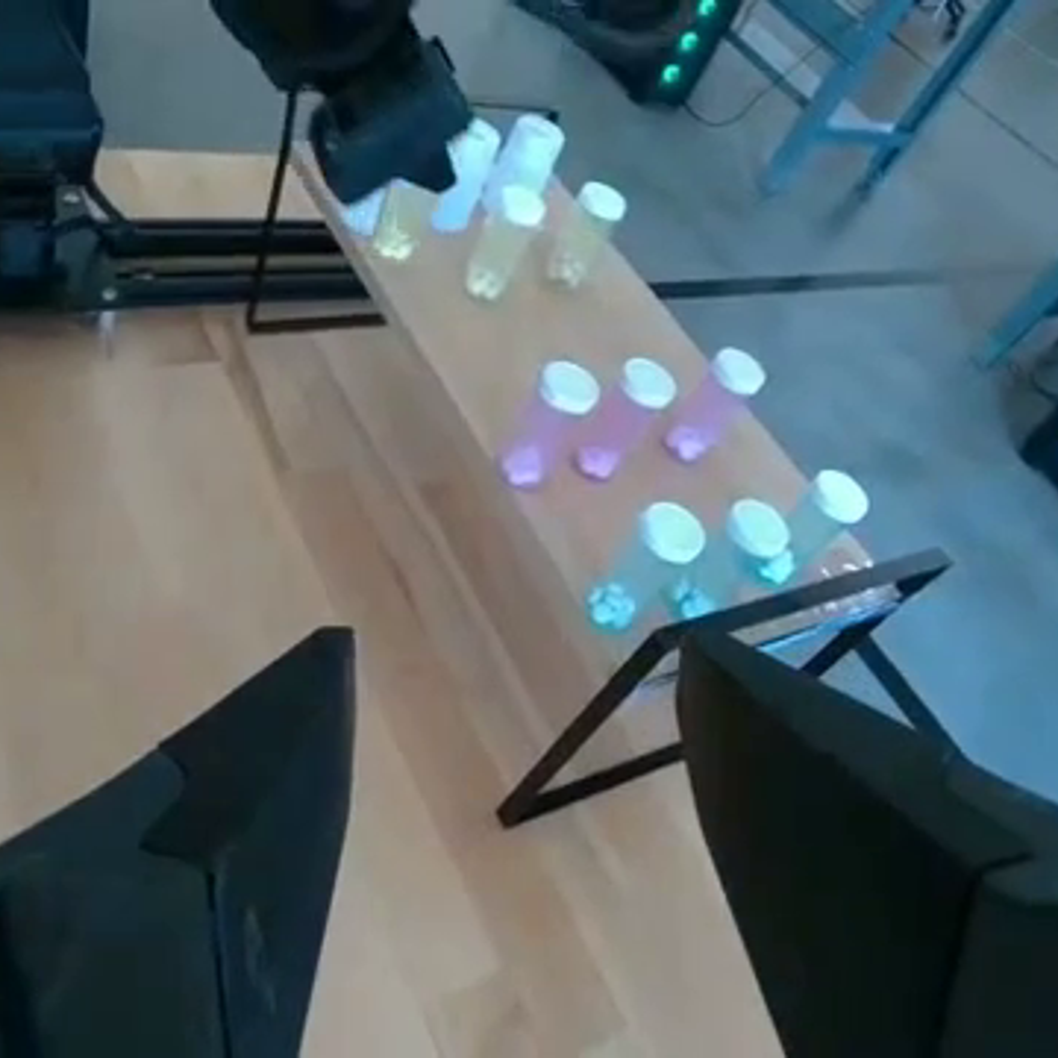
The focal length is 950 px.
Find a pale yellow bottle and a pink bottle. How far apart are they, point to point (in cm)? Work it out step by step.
Pale yellow bottle: pixel (509, 230), depth: about 52.1 cm
Pink bottle: pixel (709, 409), depth: about 49.5 cm
Gap in the image plane: about 14.3 cm
Depth gap = 52.1 - 49.5 = 2.6 cm
Straight-line distance = sqrt(gap in the image plane^2 + depth gap^2) = sqrt(14.3^2 + 2.6^2) = 14.5 cm
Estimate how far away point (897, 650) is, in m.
2.01
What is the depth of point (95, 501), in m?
0.56
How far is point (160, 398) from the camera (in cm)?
62.7
